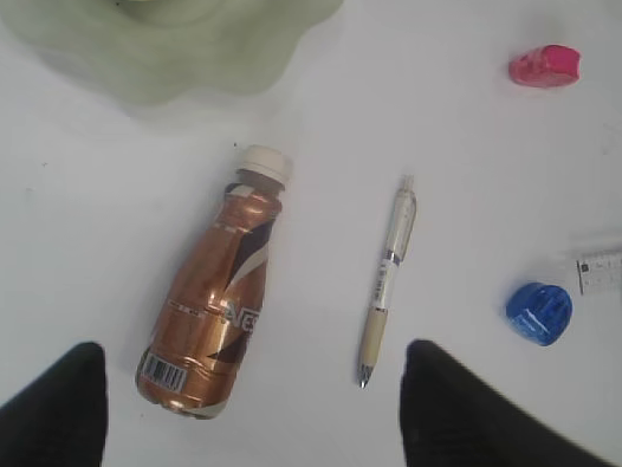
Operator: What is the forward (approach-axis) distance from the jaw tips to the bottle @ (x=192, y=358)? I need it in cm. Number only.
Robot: 18.0
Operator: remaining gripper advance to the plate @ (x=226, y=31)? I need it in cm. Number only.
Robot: 30.8
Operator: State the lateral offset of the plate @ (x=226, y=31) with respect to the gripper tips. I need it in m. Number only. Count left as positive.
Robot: +0.016
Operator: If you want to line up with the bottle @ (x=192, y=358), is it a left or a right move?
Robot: left
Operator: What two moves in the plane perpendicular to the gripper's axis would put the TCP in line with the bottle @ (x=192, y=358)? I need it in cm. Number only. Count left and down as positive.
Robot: [+3.3, +11.3]
